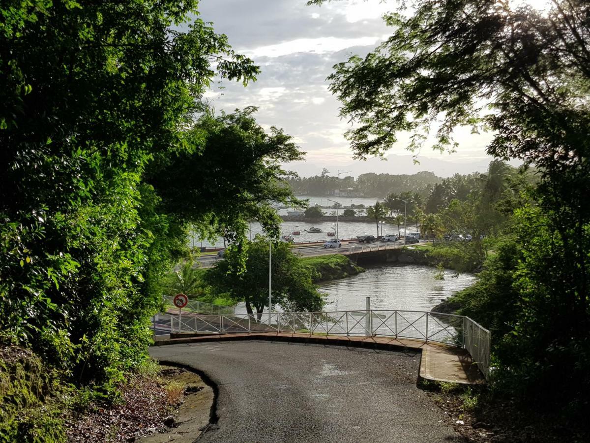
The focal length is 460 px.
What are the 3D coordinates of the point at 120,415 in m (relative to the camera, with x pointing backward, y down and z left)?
(-7.99, 3.36, 3.02)

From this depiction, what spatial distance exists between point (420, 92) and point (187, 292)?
43.6 metres

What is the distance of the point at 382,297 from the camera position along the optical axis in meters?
60.8

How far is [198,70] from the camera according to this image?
26.2 feet

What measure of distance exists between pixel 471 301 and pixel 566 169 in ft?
39.8

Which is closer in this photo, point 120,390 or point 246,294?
point 120,390

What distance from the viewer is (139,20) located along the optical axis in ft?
24.3

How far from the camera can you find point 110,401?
8.12 meters

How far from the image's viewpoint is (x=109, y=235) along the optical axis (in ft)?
26.9

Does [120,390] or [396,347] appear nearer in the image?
[120,390]

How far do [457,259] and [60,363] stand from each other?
59823 mm

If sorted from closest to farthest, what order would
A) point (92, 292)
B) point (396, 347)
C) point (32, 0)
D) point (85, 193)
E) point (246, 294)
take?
point (32, 0)
point (85, 193)
point (92, 292)
point (396, 347)
point (246, 294)

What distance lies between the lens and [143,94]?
7289mm

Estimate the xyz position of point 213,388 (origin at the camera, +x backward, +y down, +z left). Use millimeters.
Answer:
(-10844, 3925, 1913)

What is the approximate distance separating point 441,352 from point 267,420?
7154mm

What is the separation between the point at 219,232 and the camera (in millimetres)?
17922

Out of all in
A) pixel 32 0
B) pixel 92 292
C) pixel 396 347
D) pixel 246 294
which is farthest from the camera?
pixel 246 294

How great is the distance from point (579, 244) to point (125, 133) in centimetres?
718

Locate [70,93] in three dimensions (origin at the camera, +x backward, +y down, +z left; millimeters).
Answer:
(-5891, -1630, 2867)

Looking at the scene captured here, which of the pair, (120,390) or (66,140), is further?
(120,390)

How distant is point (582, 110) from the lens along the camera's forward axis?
7914 millimetres

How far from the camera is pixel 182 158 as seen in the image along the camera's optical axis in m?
14.8

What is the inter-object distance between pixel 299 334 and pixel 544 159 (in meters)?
12.6
